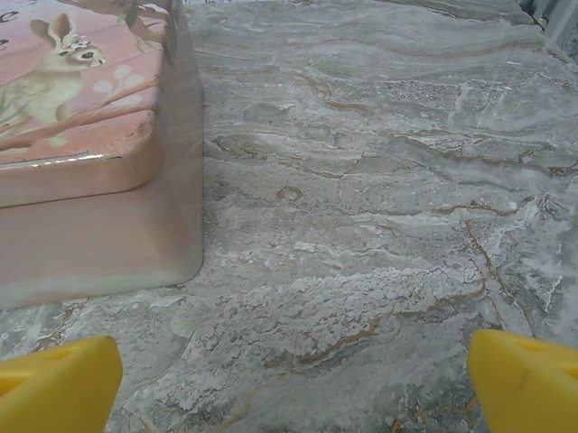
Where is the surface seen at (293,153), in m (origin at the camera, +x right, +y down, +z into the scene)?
(0.002, -0.040, 0.223)

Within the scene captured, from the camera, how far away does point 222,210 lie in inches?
7.73

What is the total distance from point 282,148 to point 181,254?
104mm

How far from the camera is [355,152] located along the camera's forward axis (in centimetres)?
22.3

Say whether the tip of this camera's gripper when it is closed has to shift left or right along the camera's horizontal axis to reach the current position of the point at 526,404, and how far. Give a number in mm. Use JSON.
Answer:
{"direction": "right", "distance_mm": 48}

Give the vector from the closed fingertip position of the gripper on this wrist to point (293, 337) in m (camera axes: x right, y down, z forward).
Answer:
(0.000, 0.017, 0.060)

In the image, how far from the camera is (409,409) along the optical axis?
0.445 feet

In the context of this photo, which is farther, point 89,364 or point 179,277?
point 179,277

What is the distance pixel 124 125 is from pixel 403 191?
0.151 metres

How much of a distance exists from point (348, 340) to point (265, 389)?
0.131ft

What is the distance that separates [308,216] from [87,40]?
5.00 inches

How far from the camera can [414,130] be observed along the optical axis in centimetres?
23.5

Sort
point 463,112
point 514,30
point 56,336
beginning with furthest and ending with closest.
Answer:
point 514,30 > point 463,112 > point 56,336

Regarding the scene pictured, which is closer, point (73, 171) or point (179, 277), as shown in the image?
point (73, 171)

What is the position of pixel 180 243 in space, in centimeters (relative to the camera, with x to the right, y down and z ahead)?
(-4.6, 1.1, 14.7)

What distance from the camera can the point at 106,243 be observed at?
0.132 metres

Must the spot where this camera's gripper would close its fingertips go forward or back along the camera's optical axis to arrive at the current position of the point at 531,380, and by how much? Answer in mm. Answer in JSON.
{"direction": "back", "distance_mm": 22}

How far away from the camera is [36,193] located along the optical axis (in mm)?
104

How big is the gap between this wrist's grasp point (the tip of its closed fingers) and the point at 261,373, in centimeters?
6.0

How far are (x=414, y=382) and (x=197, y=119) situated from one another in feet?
0.586

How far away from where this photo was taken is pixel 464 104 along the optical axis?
25.2 centimetres

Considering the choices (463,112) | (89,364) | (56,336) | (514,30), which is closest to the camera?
(89,364)

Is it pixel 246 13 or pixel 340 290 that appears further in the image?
pixel 246 13

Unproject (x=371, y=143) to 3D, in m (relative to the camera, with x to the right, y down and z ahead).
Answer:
(0.052, -0.047, 0.227)

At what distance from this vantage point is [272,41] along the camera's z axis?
0.310 m

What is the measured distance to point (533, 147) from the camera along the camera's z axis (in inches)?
8.81

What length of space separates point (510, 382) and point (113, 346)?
0.318 feet
